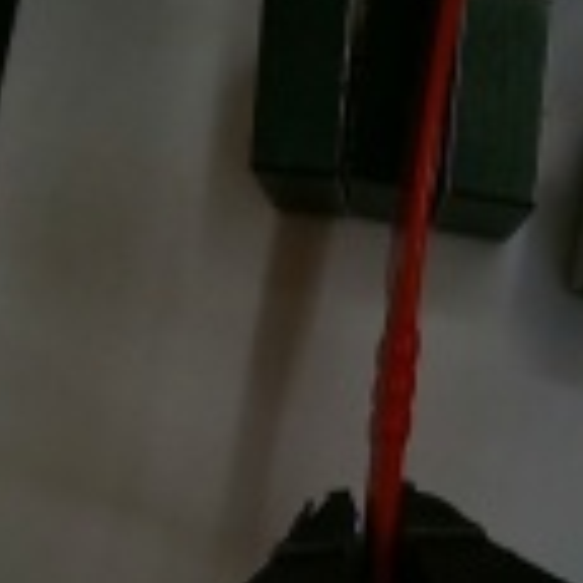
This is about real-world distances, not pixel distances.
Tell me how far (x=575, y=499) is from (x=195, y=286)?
4.05 inches

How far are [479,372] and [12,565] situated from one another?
123 mm

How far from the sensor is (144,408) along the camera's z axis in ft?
0.661

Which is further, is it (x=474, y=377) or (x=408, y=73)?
(x=474, y=377)

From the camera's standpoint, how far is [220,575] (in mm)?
196

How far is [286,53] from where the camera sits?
170 mm

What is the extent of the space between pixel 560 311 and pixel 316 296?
0.200 ft

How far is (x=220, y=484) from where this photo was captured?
19.8 cm

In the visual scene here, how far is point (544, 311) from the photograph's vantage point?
0.638 feet

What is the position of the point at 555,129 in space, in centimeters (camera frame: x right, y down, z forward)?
(6.7, -3.0, 19.9)

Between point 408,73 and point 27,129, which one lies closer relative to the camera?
point 408,73

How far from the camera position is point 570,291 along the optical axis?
0.638ft

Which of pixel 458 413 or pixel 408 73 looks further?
pixel 458 413

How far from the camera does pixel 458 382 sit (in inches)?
7.67

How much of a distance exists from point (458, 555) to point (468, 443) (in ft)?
0.335

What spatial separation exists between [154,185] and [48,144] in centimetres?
2.9

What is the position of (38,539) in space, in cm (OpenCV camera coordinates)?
(-6.4, 4.7, 20.1)

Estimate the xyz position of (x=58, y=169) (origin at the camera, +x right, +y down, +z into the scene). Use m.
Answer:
(-0.060, -0.023, 0.209)

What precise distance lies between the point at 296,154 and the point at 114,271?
0.205 ft

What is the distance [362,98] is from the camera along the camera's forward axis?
6.63 inches

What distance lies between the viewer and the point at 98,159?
209 mm
